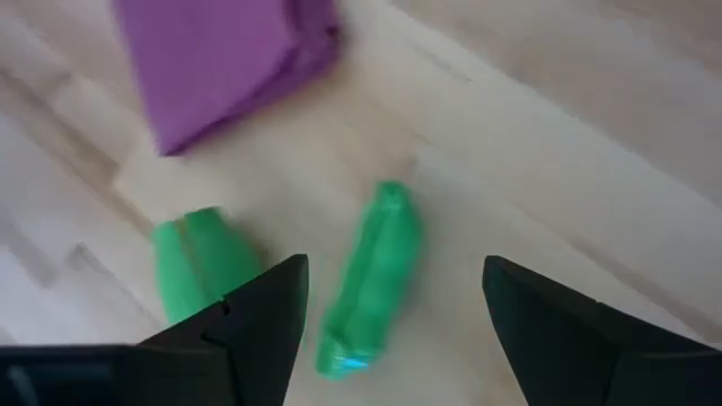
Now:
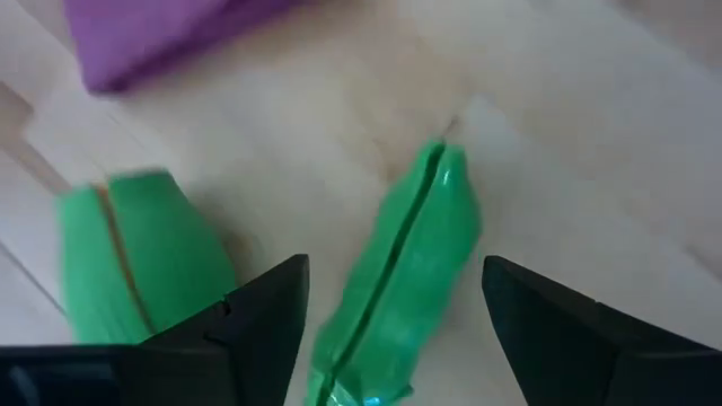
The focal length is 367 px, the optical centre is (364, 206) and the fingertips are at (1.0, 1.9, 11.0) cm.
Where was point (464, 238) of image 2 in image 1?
[414, 244]
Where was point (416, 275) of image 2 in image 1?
[385, 270]
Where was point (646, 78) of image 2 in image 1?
[539, 126]
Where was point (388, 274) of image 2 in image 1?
[367, 269]
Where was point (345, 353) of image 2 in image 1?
[342, 322]
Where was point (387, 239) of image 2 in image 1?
[364, 245]
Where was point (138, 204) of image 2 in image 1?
[202, 229]
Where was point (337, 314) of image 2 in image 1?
[341, 295]
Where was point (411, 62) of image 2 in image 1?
[377, 122]
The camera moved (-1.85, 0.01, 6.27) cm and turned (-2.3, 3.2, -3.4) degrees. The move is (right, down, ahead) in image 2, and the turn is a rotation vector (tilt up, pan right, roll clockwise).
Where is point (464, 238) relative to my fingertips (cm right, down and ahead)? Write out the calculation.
Same point in image 1: (414, 244)
Lens distortion: small
With the camera's turn undone = (414, 244) rotated by (2.3, -3.2, 3.4) degrees = (391, 231)
Parallax in x = 391 - 464 = -73 px
Pixels from centre = 391 - 364 = 27 px
Depth = (focal length · move right - pixels from centre · move ahead) / parallax = (367 · (-1.85) - 27 · 6.27) / (-73) = (-678.95 - 169.29) / (-73) = -848.24 / (-73) = 11.6 cm
Right of the camera = (x - centre x) · depth / focal length = (464 - 364) · 11.6 / 367 = 3.2 cm
Down from the camera = (y - centre y) · depth / focal length = (238 - 206) · 11.6 / 367 = 1.0 cm
Offset = (right, down, depth) - fingertips = (3.2, 1.0, 11.6) - (1.0, 1.9, 11.0) = (2.2, -0.9, 0.6) cm
Between the fingers? maybe
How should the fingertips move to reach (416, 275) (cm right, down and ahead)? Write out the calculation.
Same point in image 1: (385, 270)
Lens distortion: small
With the camera's turn undone = (385, 270) rotated by (2.3, -3.2, 3.4) degrees = (361, 255)
Parallax in x = 361 - 416 = -55 px
Pixels from centre = 361 - 364 = -3 px
Depth = (focal length · move right - pixels from centre · move ahead) / parallax = (367 · (-1.85) - (-3) · 6.27) / (-55) = (-678.95 - (-18.81)) / (-55) = -660.14 / (-55) = 12.0 cm
Right of the camera = (x - centre x) · depth / focal length = (416 - 364) · 12.0 / 367 = 1.7 cm
Down from the camera = (y - centre y) · depth / focal length = (275 - 206) · 12.0 / 367 = 2.3 cm
Offset = (right, down, depth) - fingertips = (1.7, 2.3, 12.0) - (1.0, 1.9, 11.0) = (0.7, 0.4, 1.0) cm
Between the fingers? maybe
